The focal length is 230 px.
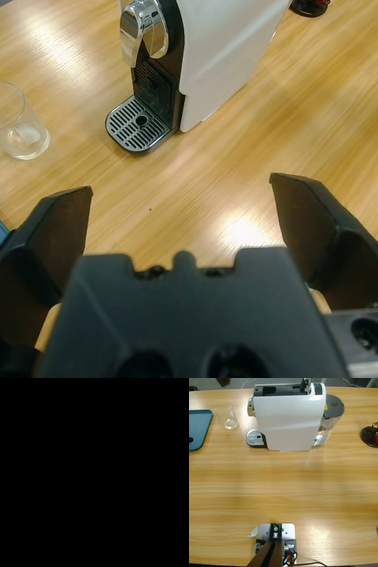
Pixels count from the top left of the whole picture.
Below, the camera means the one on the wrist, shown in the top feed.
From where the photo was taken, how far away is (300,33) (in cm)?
51.4

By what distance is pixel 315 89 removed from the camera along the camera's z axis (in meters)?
0.472

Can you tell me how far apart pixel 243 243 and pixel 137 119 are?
0.250 meters

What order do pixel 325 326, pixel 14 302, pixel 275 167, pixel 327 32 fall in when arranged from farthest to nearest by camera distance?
pixel 327 32, pixel 275 167, pixel 14 302, pixel 325 326

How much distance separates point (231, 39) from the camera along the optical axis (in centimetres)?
27.6

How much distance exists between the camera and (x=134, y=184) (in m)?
0.358

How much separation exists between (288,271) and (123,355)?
37 millimetres

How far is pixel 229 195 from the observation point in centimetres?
37.7

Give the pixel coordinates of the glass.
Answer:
[7, 121]

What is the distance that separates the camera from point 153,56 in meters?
0.255

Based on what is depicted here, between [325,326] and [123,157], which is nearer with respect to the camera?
[325,326]

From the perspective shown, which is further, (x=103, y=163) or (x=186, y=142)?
(x=186, y=142)

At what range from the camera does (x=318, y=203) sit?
0.086 metres

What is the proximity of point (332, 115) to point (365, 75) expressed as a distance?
0.143 metres

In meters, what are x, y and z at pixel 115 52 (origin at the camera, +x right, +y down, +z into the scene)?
(-0.132, -0.242, 0.427)

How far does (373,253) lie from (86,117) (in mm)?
404

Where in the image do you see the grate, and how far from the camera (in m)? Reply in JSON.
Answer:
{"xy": [141, 127], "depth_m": 0.361}

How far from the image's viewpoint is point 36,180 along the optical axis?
33.6cm

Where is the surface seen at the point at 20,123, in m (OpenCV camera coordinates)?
(-0.209, -0.080, 0.283)
